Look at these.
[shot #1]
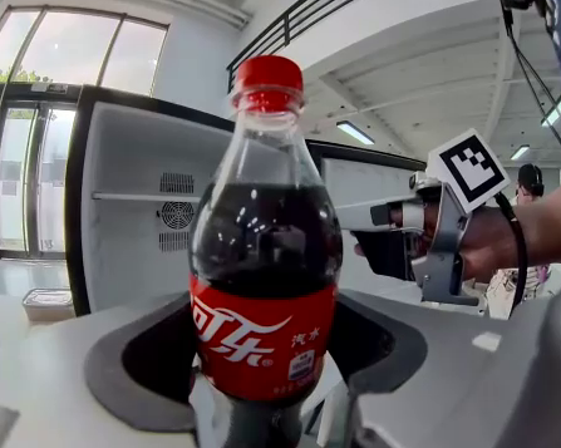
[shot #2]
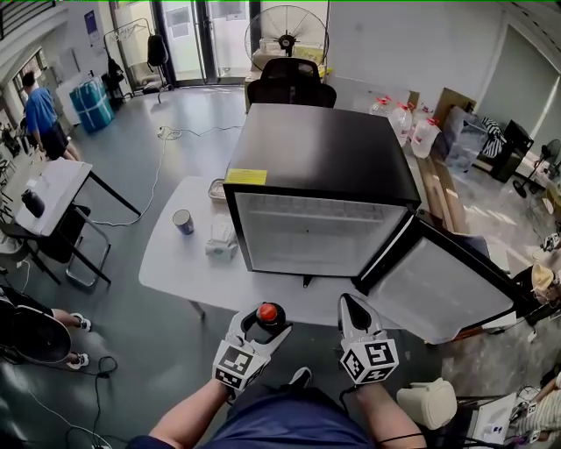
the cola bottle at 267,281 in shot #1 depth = 52 millimetres.
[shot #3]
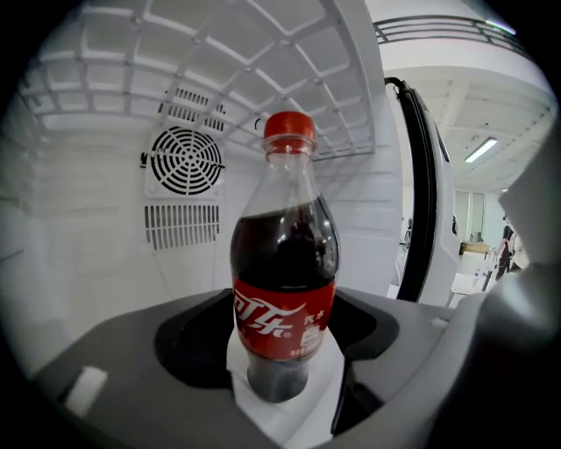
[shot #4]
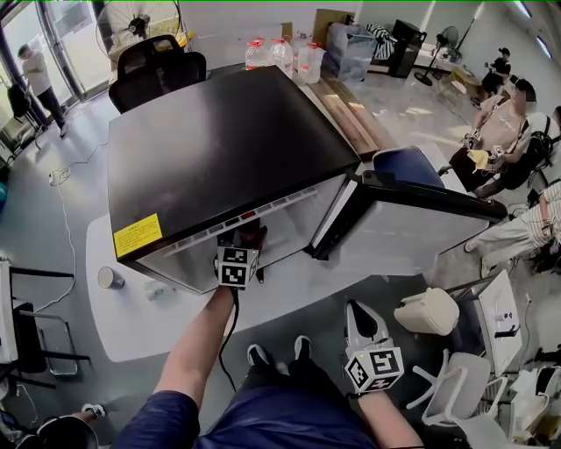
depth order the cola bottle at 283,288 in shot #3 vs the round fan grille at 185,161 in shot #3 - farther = The round fan grille.
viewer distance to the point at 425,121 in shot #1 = 2632 millimetres.
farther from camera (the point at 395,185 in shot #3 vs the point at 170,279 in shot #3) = The point at 395,185 in shot #3.
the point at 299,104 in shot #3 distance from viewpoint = 189 millimetres.
